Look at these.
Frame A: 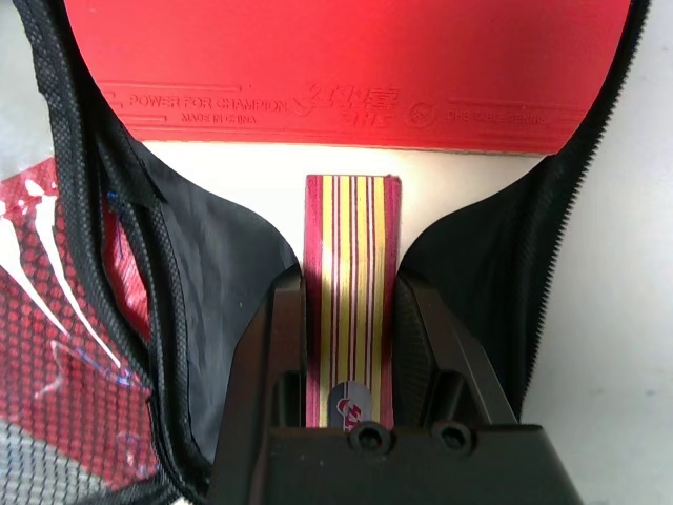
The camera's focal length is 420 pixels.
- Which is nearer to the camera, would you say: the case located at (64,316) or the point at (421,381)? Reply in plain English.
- The closer one is the point at (421,381).
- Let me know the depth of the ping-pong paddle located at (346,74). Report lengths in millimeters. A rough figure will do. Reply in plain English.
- Close to 106 mm.
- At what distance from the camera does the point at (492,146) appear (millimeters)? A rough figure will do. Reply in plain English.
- Approximately 116 mm.
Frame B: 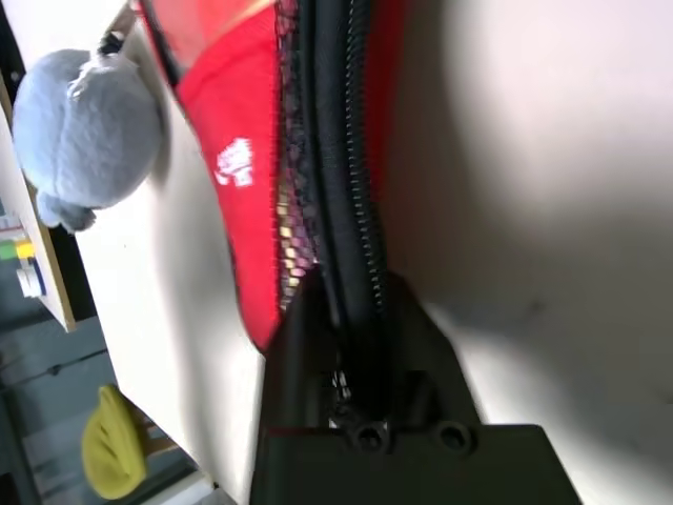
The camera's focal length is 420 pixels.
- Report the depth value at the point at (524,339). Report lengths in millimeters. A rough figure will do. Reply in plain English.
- Depth: 121 mm.
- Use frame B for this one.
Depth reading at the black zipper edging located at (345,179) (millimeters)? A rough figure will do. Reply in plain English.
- Maybe 101 mm.
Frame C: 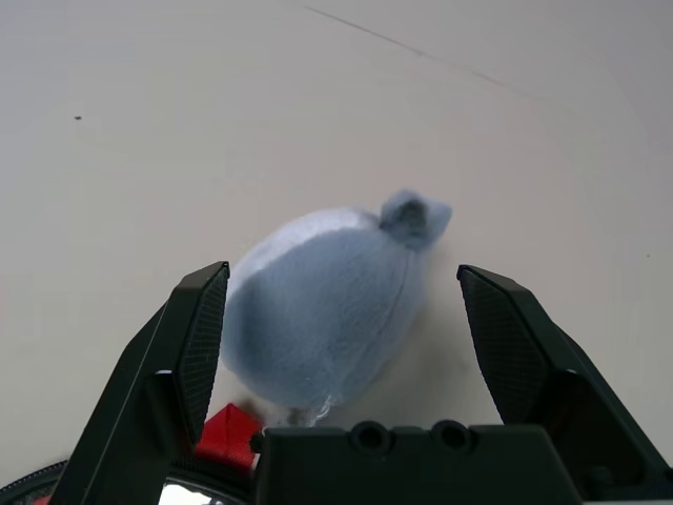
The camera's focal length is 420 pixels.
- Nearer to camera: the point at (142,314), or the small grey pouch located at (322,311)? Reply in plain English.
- The small grey pouch located at (322,311) sits closer.
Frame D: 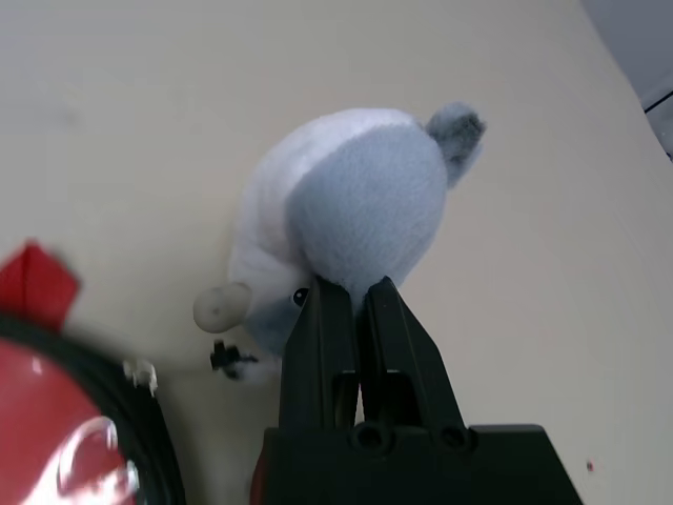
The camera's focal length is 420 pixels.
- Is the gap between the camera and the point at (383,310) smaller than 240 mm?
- yes
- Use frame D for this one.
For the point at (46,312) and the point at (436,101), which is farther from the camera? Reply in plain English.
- The point at (436,101) is more distant.
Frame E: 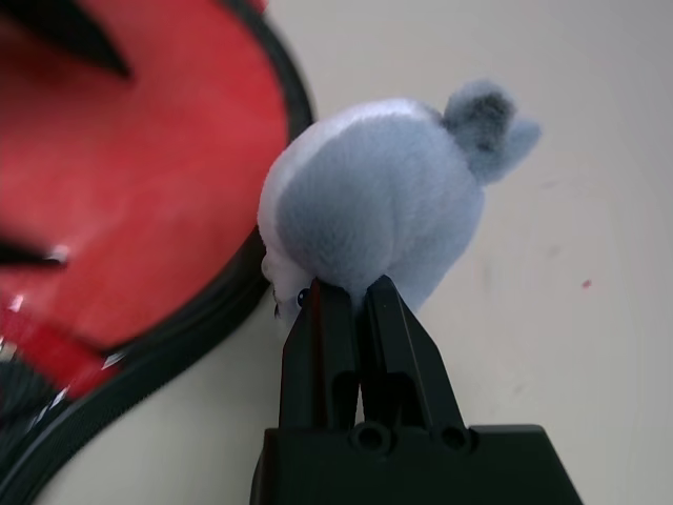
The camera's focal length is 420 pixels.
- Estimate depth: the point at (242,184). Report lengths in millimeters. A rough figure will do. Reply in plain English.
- About 217 mm from the camera.
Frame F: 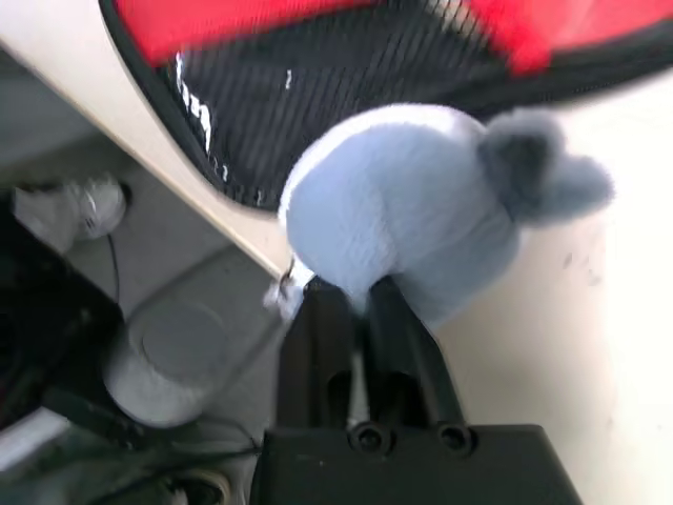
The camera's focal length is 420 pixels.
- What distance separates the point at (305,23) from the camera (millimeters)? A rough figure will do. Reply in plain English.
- Around 187 mm.
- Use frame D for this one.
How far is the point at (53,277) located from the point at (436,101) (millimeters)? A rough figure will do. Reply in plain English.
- Best guess: 281 mm.
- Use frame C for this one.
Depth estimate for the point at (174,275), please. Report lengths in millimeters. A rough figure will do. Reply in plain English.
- Close to 208 mm.
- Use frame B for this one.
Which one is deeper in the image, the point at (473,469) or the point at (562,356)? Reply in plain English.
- Farther: the point at (562,356)
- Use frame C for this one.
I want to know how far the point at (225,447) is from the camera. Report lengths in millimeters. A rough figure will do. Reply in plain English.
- Somewhere near 167 mm.
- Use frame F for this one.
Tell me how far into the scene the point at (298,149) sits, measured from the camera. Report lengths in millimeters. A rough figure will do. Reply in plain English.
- About 200 mm from the camera.
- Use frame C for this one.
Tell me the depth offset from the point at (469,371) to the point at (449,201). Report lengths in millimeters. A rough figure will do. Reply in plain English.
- The point at (449,201) sits 32 mm further back.
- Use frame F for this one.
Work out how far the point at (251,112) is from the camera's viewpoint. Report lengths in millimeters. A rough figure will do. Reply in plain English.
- Its depth is about 197 mm.
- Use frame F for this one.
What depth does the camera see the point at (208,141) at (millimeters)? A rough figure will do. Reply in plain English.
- I'd say 201 mm.
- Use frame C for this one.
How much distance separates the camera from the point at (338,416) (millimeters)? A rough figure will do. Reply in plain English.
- It's 194 mm away.
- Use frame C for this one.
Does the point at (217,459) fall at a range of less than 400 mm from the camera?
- yes
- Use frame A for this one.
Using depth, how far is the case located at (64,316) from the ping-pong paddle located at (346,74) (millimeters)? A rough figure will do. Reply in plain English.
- It comes to 142 mm.
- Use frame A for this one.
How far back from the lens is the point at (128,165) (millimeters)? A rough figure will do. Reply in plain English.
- 144 mm, roughly.
